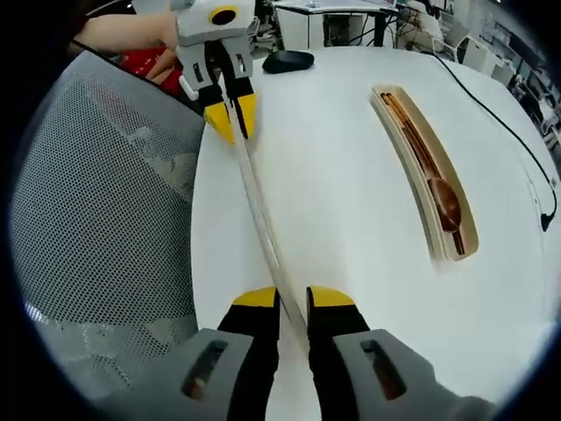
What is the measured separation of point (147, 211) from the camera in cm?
16.4

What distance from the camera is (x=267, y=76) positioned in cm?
28.4

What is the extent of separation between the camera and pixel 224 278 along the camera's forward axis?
6.26 inches

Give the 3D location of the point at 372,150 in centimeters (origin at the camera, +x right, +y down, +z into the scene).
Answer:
(9.1, -6.1, 18.5)

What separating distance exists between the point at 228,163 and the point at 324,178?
0.115 meters

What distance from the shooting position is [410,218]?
0.150m

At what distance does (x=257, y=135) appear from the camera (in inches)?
8.71

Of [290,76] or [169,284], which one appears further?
[290,76]

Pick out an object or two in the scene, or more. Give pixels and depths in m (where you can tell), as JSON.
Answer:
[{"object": "long translucent case lid", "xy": [259, 210]}, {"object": "black cable", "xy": [502, 122]}, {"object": "brown wooden spoon", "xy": [445, 202], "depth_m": 0.132}, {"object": "black mouse", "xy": [287, 60], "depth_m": 0.263}, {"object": "grey mesh chair", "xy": [97, 202]}, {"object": "beige cutlery case", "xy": [469, 223]}]

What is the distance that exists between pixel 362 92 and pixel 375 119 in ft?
0.214

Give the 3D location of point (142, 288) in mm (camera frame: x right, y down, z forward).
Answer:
(-151, 86, 130)

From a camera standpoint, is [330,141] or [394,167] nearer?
[394,167]

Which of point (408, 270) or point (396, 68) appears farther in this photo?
point (396, 68)

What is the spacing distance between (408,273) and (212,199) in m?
0.213

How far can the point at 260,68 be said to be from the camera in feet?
1.001

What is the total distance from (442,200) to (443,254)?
0.053 m

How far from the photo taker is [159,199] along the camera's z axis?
182 millimetres

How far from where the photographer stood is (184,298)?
170 mm
